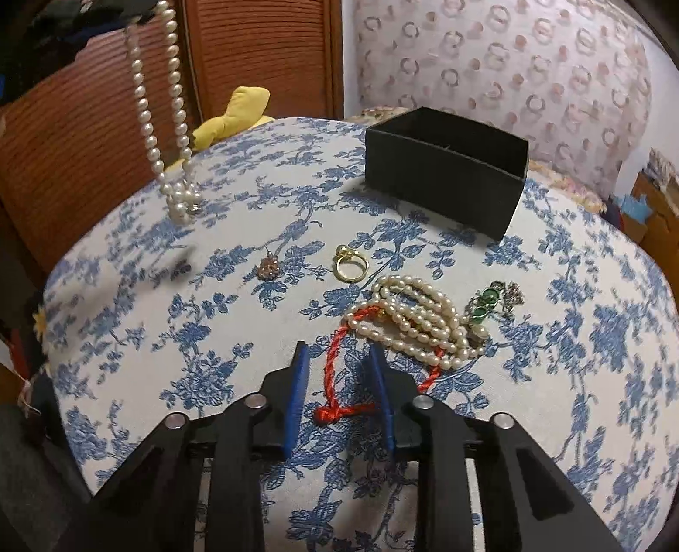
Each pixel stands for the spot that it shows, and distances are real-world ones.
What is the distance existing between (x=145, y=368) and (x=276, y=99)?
1118 mm

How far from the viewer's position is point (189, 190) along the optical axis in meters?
0.138

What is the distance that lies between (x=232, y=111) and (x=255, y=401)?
676 millimetres

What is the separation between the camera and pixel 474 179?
0.164m

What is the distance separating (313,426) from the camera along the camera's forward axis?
10.6 cm

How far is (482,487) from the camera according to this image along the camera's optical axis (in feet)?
0.161

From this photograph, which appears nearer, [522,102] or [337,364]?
[337,364]

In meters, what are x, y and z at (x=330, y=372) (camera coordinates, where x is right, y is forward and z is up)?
(-0.004, 0.122, -0.046)

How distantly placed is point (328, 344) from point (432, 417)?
76 millimetres

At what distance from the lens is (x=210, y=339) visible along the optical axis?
0.137 m

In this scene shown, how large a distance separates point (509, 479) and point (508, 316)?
0.118 meters

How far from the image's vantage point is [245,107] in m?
0.544

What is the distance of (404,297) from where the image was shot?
6.00 inches

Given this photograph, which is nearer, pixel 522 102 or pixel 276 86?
pixel 276 86

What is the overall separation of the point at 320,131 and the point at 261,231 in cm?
23.1

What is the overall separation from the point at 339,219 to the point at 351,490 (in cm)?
17.6

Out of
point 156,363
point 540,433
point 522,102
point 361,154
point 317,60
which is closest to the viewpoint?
point 540,433

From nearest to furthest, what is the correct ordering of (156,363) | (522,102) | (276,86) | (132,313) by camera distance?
(156,363) → (132,313) → (276,86) → (522,102)

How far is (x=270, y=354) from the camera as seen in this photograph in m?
0.131

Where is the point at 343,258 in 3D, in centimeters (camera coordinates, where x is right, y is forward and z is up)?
(0.2, 17.1, 1.1)

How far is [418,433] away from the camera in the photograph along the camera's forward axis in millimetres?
65

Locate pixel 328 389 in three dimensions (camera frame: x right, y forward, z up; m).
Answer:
(-0.005, 0.117, -0.052)

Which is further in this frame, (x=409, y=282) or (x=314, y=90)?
(x=314, y=90)
